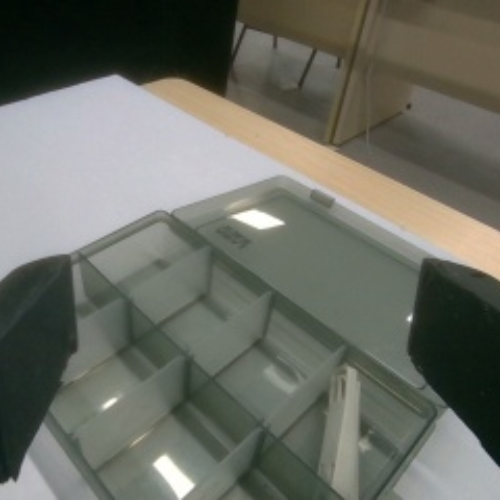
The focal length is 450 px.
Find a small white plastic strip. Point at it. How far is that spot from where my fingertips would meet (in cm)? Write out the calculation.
Where the fingertips would meet: pixel (237, 276), depth ≈ 11.2 cm
Small white plastic strip: pixel (340, 426), depth ≈ 20.7 cm
Ahead = object depth - fingertip depth = 20.7 - 11.2 = 9.5 cm
Right of the fingertips ≈ 5.5 cm
Down from the fingertips ≈ 7.4 cm
Straight-line distance = √(ahead² + right² + down²) = √(9.5² + 5.5² + 7.4²) = 13.2 cm
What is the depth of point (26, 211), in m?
0.354
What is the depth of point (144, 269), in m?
0.292
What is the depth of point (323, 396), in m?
0.243
